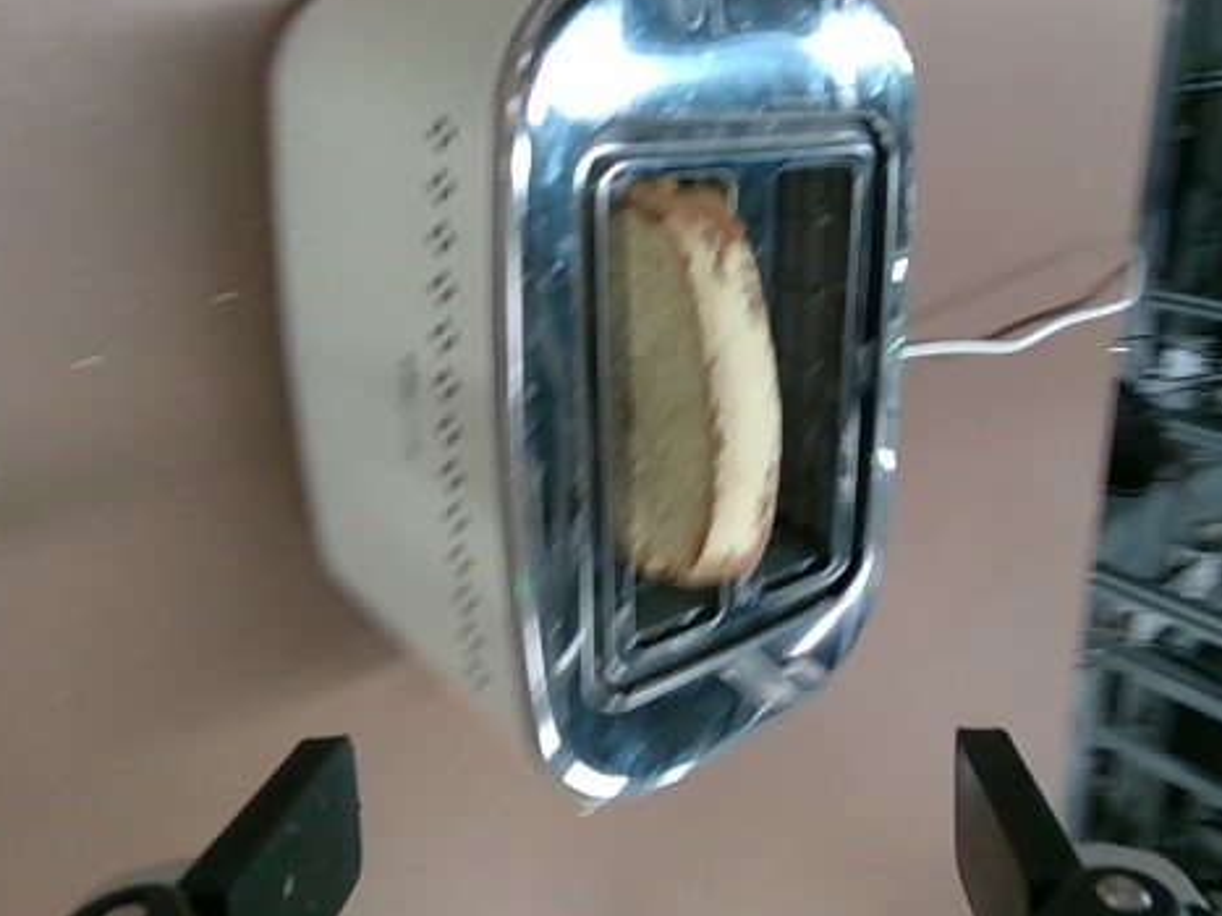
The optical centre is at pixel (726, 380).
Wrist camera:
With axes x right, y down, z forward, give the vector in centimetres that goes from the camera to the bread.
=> (-0.7, -0.4, 24.2)
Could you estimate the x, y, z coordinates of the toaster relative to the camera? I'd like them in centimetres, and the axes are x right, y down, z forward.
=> (-6.2, -6.5, 24.4)
